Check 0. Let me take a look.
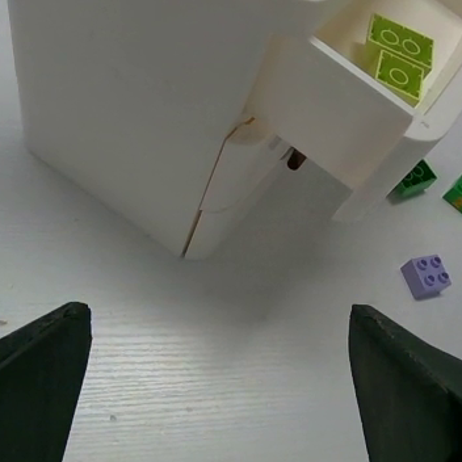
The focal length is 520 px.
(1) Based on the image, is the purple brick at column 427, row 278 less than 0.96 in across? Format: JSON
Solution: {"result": false}
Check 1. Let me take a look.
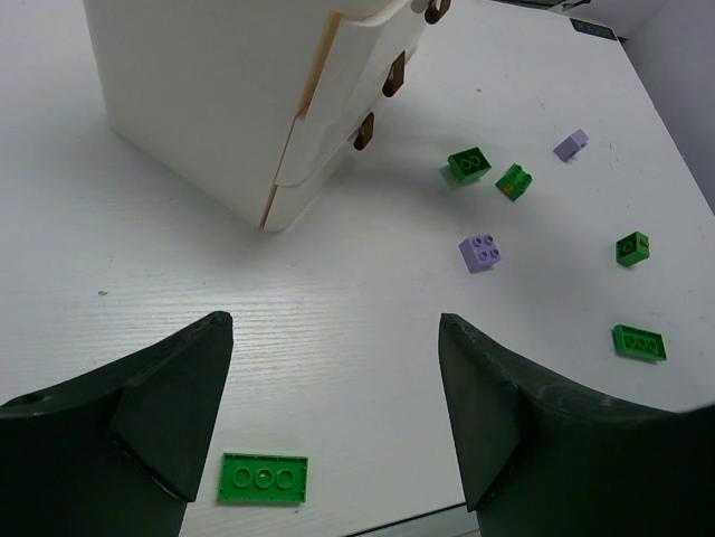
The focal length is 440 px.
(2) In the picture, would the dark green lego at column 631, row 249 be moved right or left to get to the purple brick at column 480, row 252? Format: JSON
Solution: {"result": "left"}
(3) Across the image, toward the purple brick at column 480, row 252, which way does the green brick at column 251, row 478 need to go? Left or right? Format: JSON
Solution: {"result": "right"}
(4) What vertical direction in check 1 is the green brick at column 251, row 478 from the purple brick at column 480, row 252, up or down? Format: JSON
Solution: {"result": "down"}
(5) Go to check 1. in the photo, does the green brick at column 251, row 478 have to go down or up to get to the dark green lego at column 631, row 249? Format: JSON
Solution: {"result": "up"}
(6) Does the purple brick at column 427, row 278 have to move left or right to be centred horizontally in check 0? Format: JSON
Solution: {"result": "left"}
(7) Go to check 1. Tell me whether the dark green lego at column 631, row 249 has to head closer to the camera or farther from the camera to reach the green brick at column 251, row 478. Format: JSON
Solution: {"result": "closer"}
